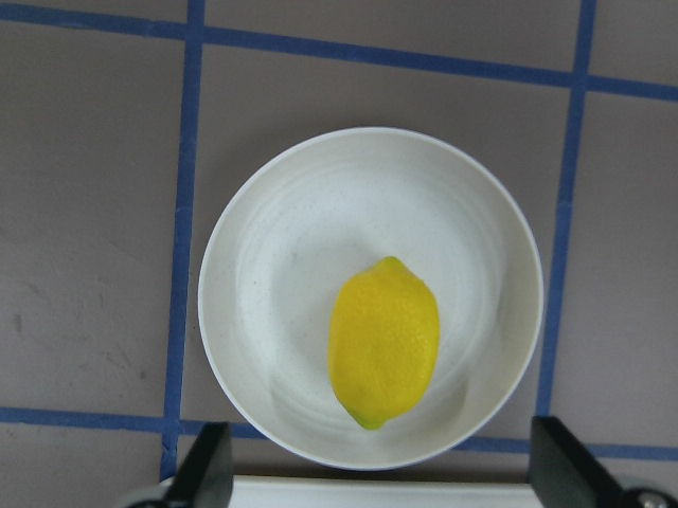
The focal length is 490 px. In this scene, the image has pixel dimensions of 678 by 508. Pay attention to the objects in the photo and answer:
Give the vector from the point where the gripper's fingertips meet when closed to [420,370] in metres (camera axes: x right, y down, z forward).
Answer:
(0.029, 0.003, 0.094)

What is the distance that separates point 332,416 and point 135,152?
0.654 ft

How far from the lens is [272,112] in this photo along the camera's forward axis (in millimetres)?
294

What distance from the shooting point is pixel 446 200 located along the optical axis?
0.300 meters

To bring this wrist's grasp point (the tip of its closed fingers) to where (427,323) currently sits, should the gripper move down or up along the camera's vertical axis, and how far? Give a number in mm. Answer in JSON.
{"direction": "up", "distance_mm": 22}

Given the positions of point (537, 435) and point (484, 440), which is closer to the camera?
point (537, 435)

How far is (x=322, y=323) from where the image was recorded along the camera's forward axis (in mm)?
305

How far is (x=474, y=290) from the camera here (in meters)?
0.310

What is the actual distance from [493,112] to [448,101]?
0.029 m

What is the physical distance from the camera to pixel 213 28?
28.6 cm

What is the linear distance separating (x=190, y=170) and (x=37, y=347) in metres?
0.142

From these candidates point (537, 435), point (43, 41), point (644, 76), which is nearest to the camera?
point (537, 435)

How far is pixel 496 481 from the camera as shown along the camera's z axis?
32.9 centimetres

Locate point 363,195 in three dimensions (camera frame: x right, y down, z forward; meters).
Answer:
(0.014, -0.036, 0.298)

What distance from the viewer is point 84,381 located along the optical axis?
0.989 feet

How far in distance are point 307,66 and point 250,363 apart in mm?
181

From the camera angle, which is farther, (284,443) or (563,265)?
(563,265)

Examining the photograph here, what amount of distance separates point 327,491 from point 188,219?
19.4 centimetres

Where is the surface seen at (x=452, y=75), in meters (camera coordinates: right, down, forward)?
(0.068, -0.108, 0.299)

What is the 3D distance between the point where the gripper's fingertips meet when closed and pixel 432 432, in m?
0.159

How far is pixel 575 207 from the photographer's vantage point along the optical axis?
1.027 ft

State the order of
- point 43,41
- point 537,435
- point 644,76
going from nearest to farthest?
point 537,435, point 43,41, point 644,76

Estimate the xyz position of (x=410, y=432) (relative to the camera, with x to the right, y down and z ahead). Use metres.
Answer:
(0.043, 0.111, 0.306)

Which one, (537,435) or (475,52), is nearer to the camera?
(537,435)

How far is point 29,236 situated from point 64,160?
50mm

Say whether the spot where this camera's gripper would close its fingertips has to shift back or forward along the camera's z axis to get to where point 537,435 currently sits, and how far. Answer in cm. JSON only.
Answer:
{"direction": "back", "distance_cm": 2.0}

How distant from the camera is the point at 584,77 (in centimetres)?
30.5
